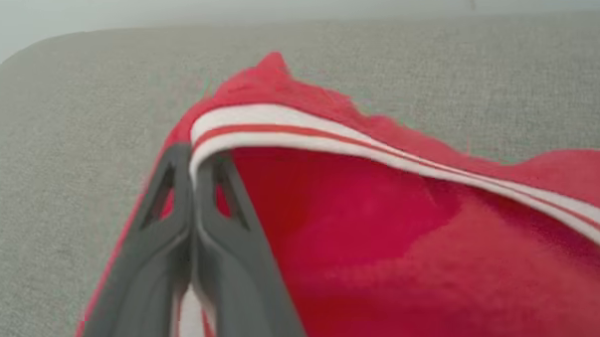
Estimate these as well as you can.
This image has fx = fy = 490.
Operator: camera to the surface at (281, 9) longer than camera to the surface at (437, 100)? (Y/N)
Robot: Y.
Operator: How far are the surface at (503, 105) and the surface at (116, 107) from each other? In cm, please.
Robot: 31.3 cm.
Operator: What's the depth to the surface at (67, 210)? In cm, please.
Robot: 36.4 cm.
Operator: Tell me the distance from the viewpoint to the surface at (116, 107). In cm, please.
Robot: 43.0 cm.
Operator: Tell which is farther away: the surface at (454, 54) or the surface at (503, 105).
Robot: The surface at (454, 54).
